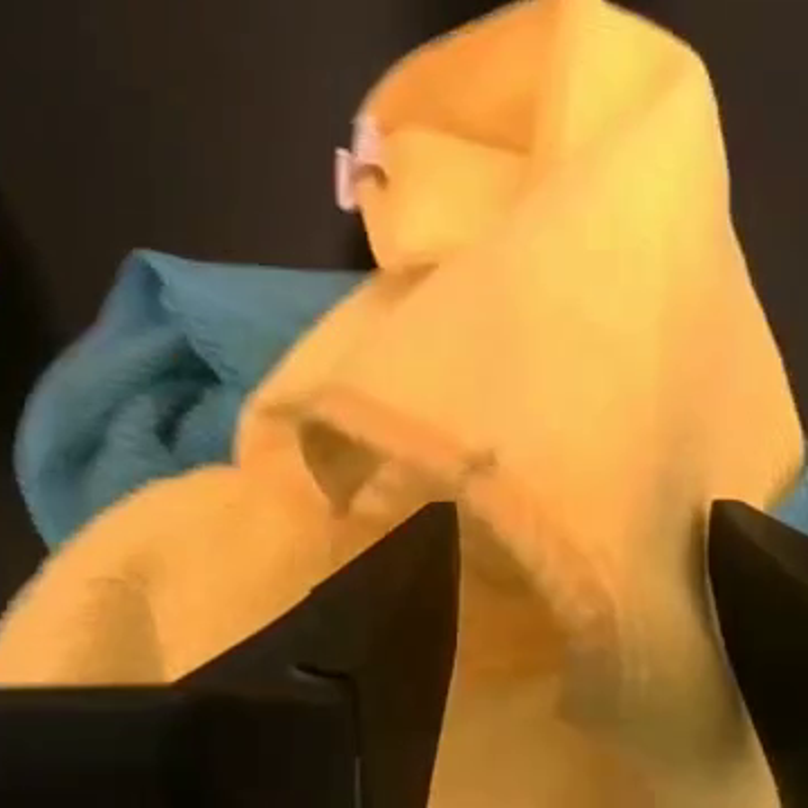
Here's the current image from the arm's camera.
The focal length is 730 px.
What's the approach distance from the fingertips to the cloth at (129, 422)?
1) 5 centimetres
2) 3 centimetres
1
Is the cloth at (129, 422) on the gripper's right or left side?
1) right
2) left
2
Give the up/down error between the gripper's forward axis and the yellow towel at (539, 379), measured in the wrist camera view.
2 centimetres up.
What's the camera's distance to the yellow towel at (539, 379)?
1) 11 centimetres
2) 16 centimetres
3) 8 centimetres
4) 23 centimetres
1
